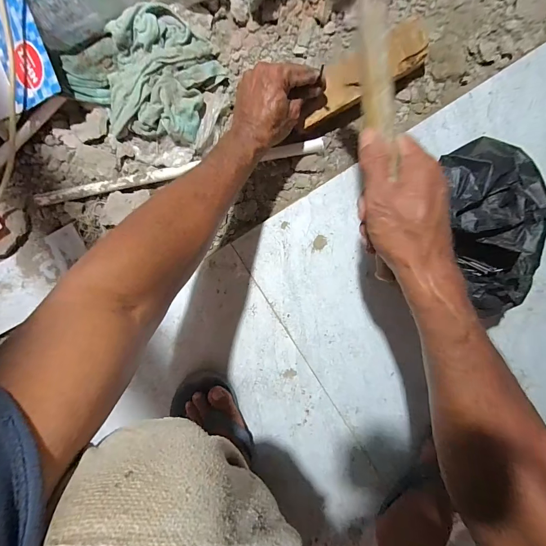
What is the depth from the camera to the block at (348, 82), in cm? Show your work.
Edge pixels: (306, 119), (428, 42)
Real span across the view ≈ 20.3 cm
Span in the image = √((428 - 306)² + (119 - 42)²) = 144 px
Focal length ≈ 320 px
Distance from the camera = focal length · real span / span in the image = 320 · 20.3 / 144 = 45.1 cm
